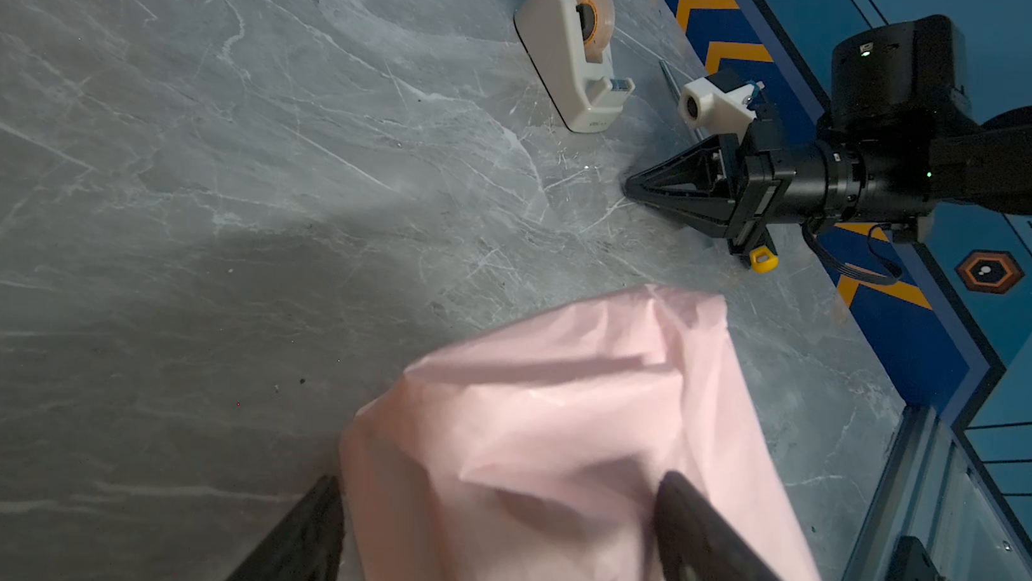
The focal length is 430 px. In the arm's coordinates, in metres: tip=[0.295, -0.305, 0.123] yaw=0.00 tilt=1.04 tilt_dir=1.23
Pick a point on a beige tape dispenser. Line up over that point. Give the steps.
Beige tape dispenser: at (564, 17)
Where the gripper would land: (497, 502)
Offset right in the picture ~ 0.101 m
Offset up in the picture ~ 0.310 m
Picture right, in the arm's axes = (cos(yaw), sin(yaw)) = (cos(0.00), sin(0.00)) = (1.000, 0.000)
Picture up, in the arm's axes = (-sin(yaw), cos(yaw)) = (0.000, 1.000)
Move = offset right * picture right + offset up * picture up = 0.101 * (1.000, 0.000) + 0.310 * (0.000, 1.000) = (0.101, 0.310) m
New position = tip + move = (0.295, -0.305) + (0.101, 0.310) = (0.396, 0.005) m
Length of the move = sqrt(0.101**2 + 0.310**2) = 0.326 m
Lined up before moving (within 0.02 m)? 0.326 >= 0.02, so no
